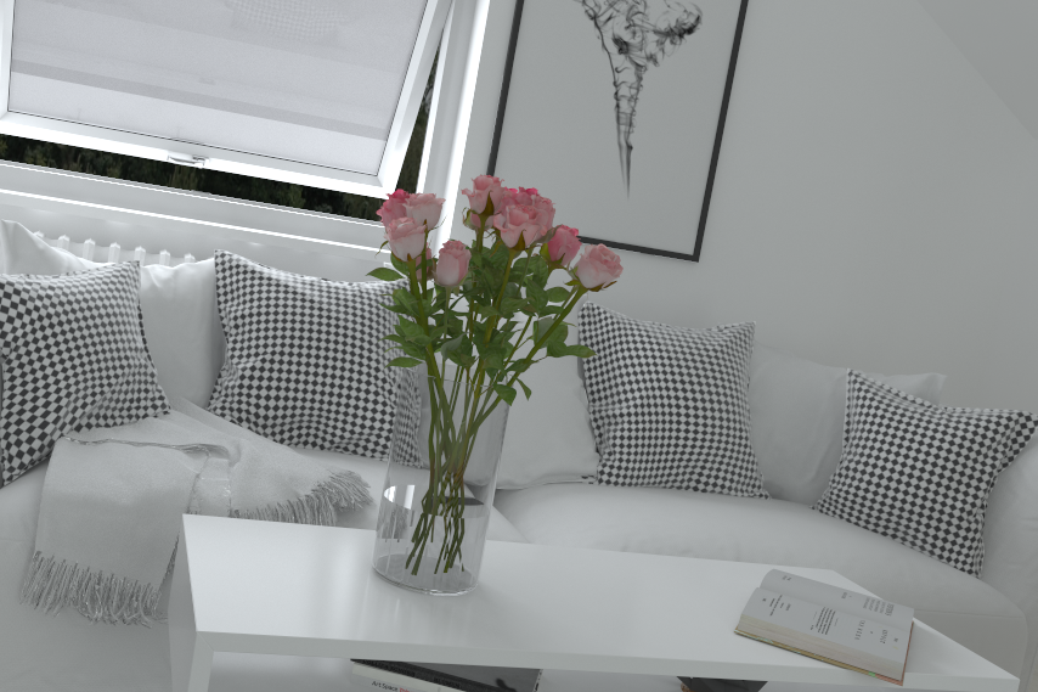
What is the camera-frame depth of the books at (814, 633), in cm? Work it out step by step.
Edge pixels: (749, 598), (909, 647)
Physical size across the view ~ 26.0 cm
Apparent size = sqrt((909 - 749)**2 + (647 - 598)**2) = 167 px
Focal length ~ 1080 px
Depth = focal length * physical size / apparent size = 1080 * 26.0 / 167 = 168.1 cm
